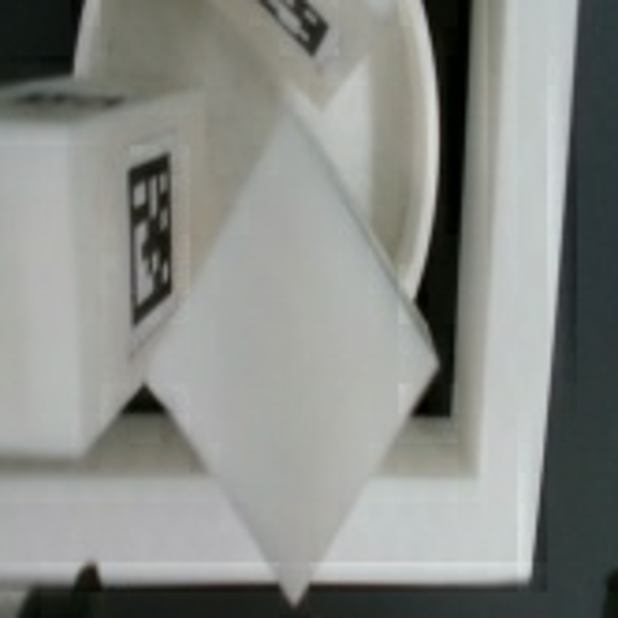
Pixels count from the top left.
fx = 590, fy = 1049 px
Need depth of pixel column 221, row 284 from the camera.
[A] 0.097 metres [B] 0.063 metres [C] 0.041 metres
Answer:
[A]
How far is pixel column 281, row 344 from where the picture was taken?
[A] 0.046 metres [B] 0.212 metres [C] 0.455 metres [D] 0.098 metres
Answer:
[D]
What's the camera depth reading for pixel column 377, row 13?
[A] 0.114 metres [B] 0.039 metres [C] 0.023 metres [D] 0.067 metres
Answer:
[A]
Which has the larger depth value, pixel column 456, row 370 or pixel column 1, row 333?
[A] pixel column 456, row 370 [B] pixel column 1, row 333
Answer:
[A]
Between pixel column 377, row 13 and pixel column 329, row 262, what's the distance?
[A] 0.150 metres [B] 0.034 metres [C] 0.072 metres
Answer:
[B]
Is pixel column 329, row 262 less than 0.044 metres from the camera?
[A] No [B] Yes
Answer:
[A]
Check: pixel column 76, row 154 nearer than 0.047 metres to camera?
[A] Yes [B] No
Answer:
[B]
